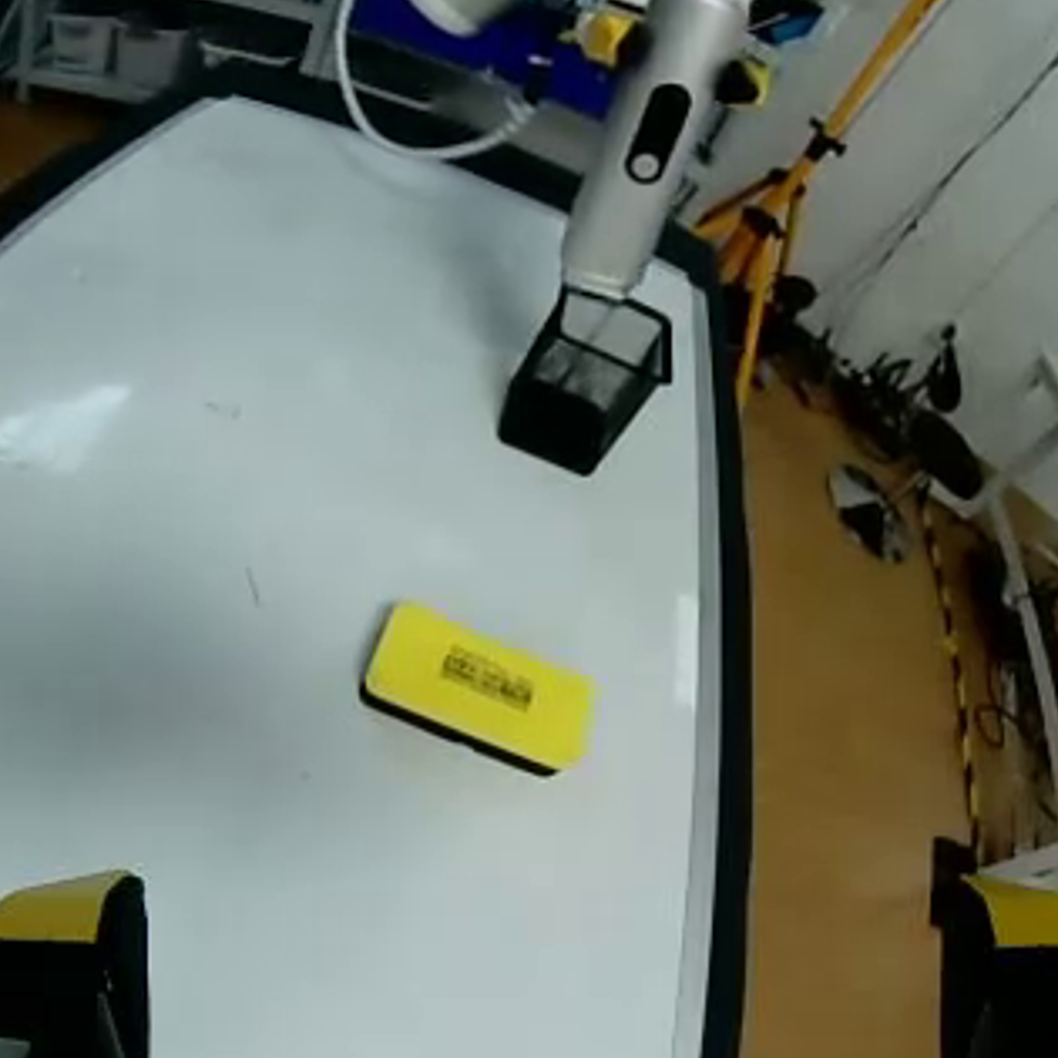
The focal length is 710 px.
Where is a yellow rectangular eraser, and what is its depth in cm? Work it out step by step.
Location: (441, 676)
Edge pixels: (378, 648), (585, 737)
Size in the image = √((585 - 378)² + (737 - 648)²) = 225 px
Real size ≈ 10.8 cm
Distance = focal length × real size / size in the image = 710 × 10.8 / 225 = 34.1 cm
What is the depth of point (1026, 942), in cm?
6.5
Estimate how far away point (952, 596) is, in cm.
212.4
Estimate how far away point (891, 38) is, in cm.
118.0
